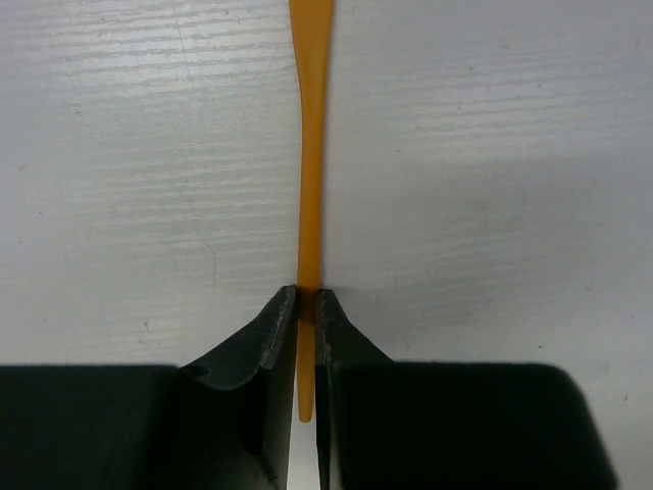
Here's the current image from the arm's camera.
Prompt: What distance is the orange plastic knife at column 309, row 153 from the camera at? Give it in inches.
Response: 5.3 inches

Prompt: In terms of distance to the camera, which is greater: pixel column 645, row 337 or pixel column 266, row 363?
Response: Pixel column 645, row 337

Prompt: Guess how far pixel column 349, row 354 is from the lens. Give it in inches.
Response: 3.3 inches

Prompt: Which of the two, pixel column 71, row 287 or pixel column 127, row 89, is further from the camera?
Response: Pixel column 71, row 287

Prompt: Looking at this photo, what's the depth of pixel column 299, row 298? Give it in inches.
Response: 5.8 inches

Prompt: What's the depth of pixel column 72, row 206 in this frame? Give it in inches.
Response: 5.7 inches

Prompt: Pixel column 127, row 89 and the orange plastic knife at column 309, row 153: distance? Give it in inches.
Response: 2.5 inches

